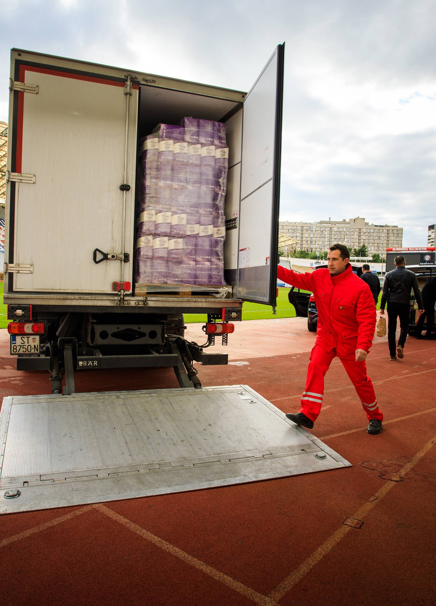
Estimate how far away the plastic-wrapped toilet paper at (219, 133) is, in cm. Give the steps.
Opposite edges: (219, 122), (220, 148)
Physical span ≈ 31.7 cm
Span in the image = √((220 − 219)² + (148 − 122)²) = 26 px
Focal length ≈ 430 px
Distance from the camera = focal length × physical span ÷ span in the image = 430 × 31.7 ÷ 26 = 524.3 cm
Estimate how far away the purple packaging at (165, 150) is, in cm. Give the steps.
Opposite edges: (165, 139), (165, 161)
Physical span ≈ 25.2 cm
Span in the image = 161 − 139 = 22 px
Distance from the camera = focal length × physical span ÷ span in the image = 430 × 25.2 ÷ 22 = 492.5 cm
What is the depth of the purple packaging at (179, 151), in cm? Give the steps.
Opposite edges: (181, 141), (181, 163)
Physical span ≈ 25.3 cm
Span in the image = 163 − 141 = 22 px
Distance from the camera = focal length × physical span ÷ span in the image = 430 × 25.3 ÷ 22 = 494.5 cm
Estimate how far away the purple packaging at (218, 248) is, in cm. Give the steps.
Opposite edges: (217, 237), (217, 262)
Physical span ≈ 29.8 cm
Span in the image = 262 − 237 = 25 px
Distance from the camera = focal length × physical span ÷ span in the image = 430 × 29.8 ÷ 25 = 512.6 cm
